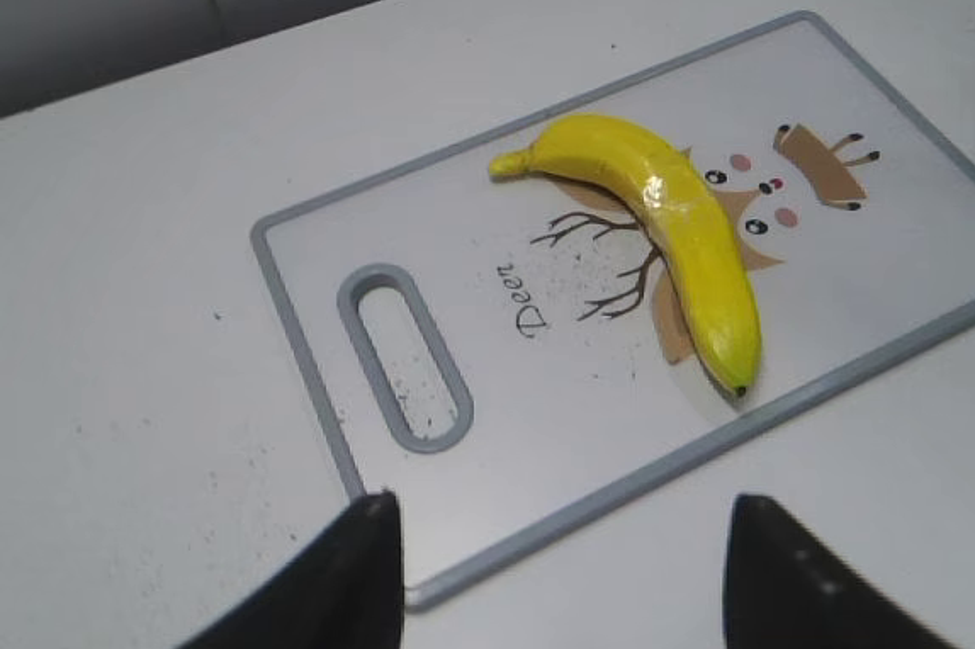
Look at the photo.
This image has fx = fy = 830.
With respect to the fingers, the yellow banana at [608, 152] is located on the right.
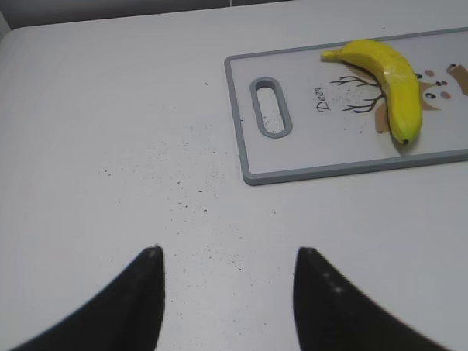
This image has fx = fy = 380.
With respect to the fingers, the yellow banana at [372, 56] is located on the right.
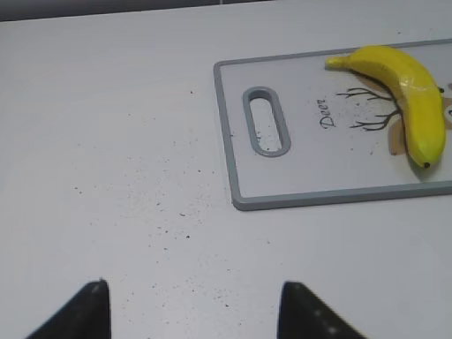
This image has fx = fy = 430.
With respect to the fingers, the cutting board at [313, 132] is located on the right.
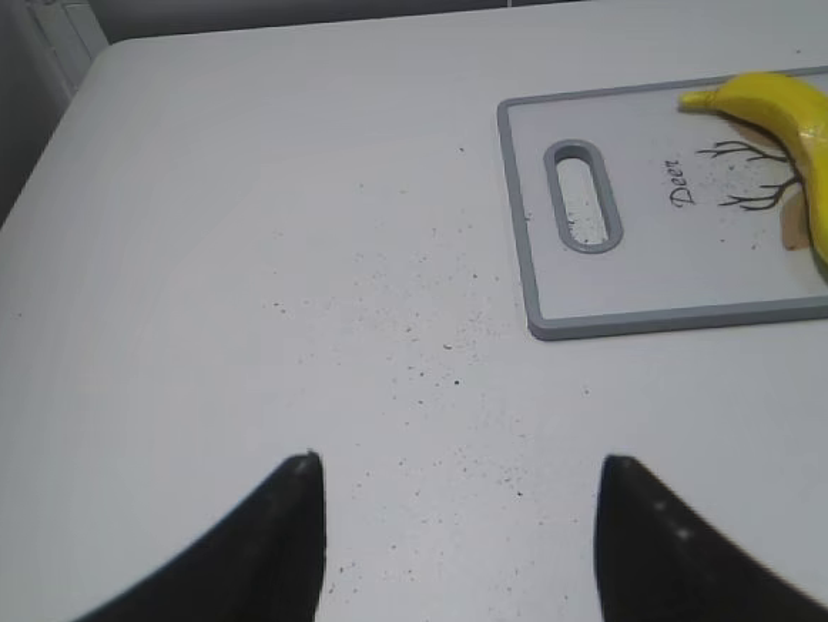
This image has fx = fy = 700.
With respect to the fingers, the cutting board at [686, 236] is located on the right.
